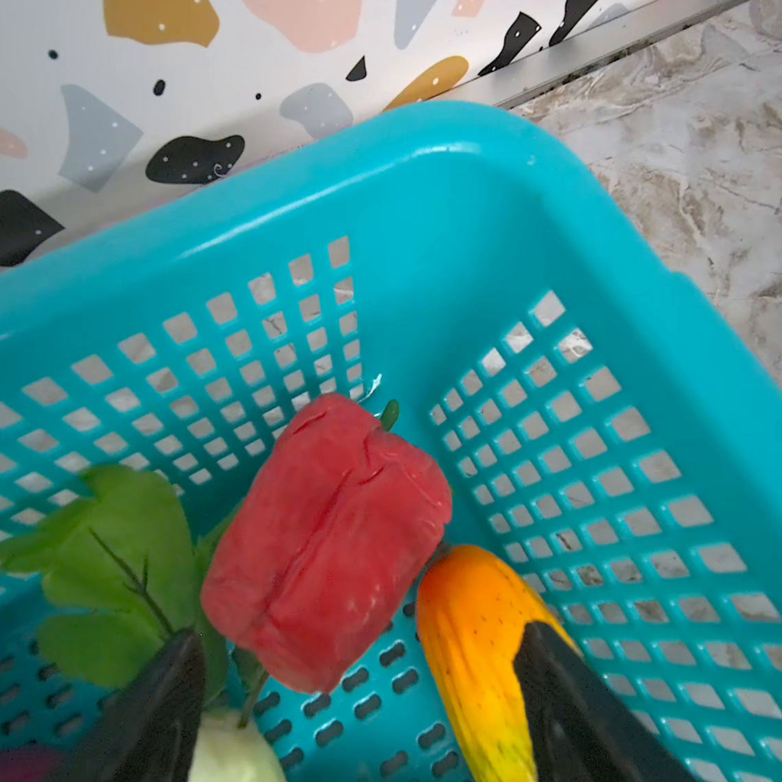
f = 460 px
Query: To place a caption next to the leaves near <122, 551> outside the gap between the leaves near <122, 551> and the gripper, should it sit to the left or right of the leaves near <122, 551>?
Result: Left.
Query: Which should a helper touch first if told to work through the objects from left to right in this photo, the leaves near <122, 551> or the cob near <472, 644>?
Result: The leaves.
